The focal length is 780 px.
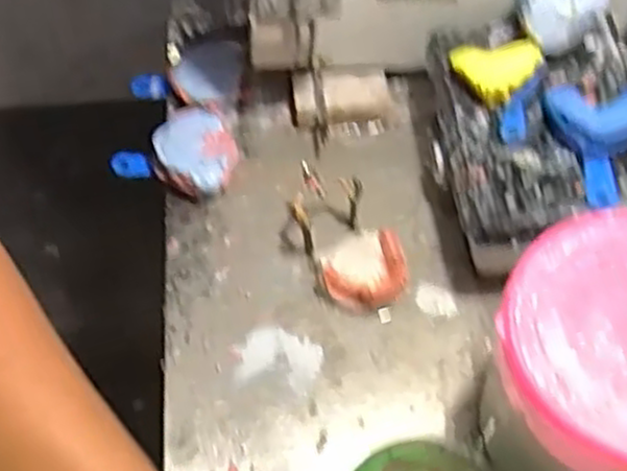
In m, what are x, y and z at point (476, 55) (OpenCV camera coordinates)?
(0.129, -0.142, 0.628)

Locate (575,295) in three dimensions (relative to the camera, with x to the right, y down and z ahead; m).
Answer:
(0.151, 0.034, 0.456)

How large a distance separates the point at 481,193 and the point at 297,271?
0.17 metres

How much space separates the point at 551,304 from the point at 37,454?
0.984ft

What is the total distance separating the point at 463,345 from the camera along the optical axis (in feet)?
2.06

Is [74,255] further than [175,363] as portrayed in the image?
Yes

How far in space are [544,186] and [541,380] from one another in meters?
0.20

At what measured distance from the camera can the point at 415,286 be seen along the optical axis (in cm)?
64.6

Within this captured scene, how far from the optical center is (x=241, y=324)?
0.64 m

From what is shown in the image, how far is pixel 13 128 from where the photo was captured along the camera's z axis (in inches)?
69.30

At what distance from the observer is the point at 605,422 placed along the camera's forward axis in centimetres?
41.5

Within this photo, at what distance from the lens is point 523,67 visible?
0.61 meters

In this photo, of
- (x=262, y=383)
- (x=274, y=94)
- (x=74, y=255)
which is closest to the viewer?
(x=262, y=383)

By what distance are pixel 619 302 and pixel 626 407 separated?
65 millimetres

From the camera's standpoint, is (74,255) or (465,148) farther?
(74,255)

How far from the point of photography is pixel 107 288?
5.846 ft

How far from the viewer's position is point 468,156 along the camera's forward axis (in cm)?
61.1

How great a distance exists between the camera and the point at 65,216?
1747mm

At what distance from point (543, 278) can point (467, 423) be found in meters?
0.18

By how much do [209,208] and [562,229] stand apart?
1.055 feet

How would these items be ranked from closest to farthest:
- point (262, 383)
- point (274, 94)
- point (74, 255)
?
point (262, 383), point (274, 94), point (74, 255)

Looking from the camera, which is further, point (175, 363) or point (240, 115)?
point (240, 115)

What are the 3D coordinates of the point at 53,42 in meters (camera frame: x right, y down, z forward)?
(-0.739, -0.549, 2.222)
